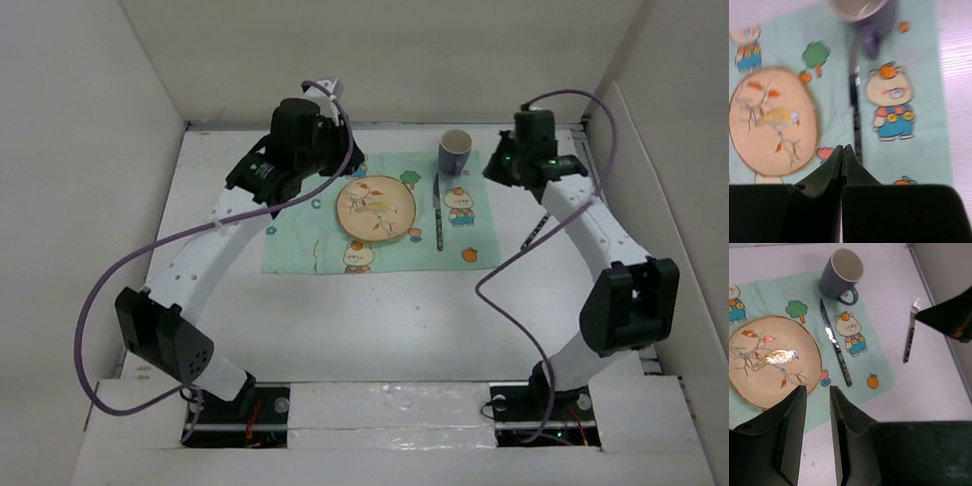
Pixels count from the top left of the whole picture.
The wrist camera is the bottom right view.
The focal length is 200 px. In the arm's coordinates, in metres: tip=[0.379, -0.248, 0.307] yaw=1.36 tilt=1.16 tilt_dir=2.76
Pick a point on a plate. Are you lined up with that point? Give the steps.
Plate: pixel (772, 362)
Going straight down, the gripper lands at: (770, 406)
Offset right in the picture: about -0.003 m
Offset up in the picture: about 0.092 m
Picture right, in the arm's axes = (cos(yaw), sin(yaw)) = (cos(1.36), sin(1.36)) = (0.209, 0.978)
Picture up, in the arm's axes = (-sin(yaw), cos(yaw)) = (-0.978, 0.209)
Move = offset right * picture right + offset up * picture up = -0.003 * (0.209, 0.978) + 0.092 * (-0.978, 0.209) = (-0.091, 0.016) m
Goal = tip + move = (0.379, -0.248) + (-0.091, 0.016) = (0.288, -0.232) m
Distance to move = sqrt((-0.091)^2 + 0.016^2) = 0.092 m
Lined up (within 0.02 m)? 0.092 >= 0.02, so no
